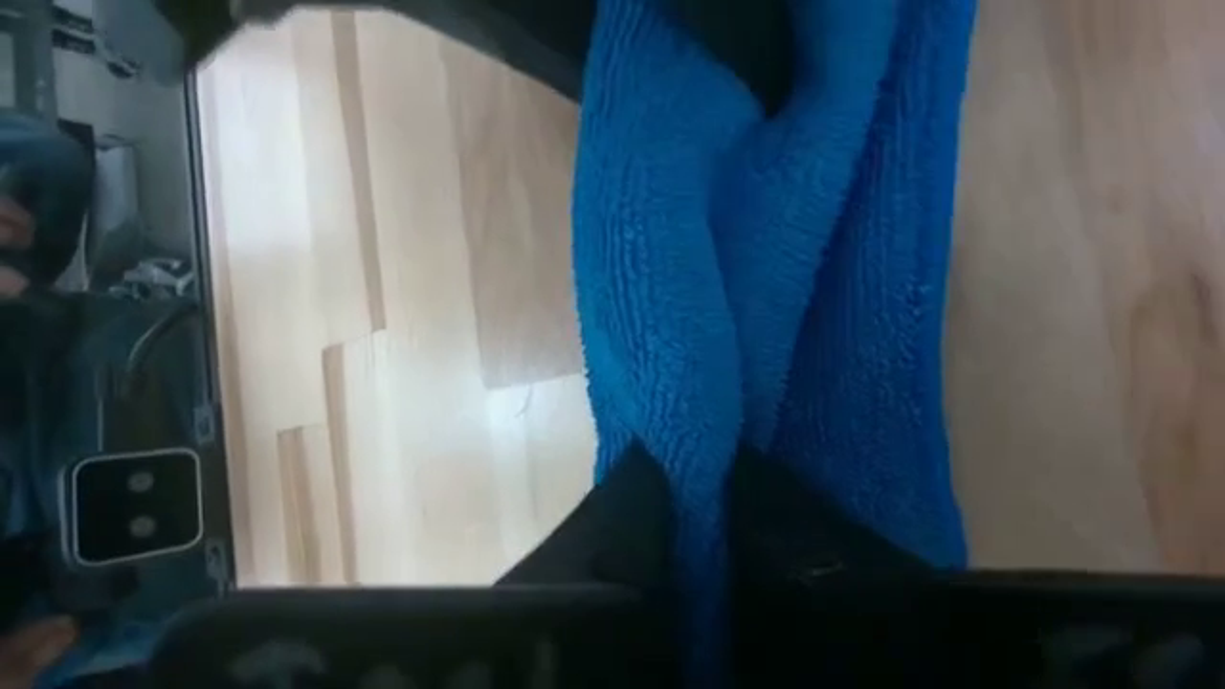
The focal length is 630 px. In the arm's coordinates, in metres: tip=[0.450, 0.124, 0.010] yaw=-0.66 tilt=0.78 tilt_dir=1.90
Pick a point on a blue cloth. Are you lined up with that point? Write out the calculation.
Blue cloth: at (762, 221)
Going straight down, the gripper lands at: (726, 444)
Gap right in the image ≈ 0.016 m
Gap up in the image ≈ 0.038 m
Image right, in the arm's axes = (cos(yaw), sin(yaw)) = (cos(-0.66), sin(-0.66)) = (0.790, -0.613)
Image up, in the arm's axes = (-sin(yaw), cos(yaw)) = (0.613, 0.790)
Move = gap right × image right + gap up × image up = 0.016 × (0.790, -0.613) + 0.038 × (0.613, 0.790) = (0.036, 0.020) m
Goal = tip + move = (0.450, 0.124) + (0.036, 0.020) = (0.486, 0.144) m
Distance to move = √(0.036² + 0.020²) = 0.041 m
Lined up (within 0.02 m)? 0.041 ≥ 0.02, so no
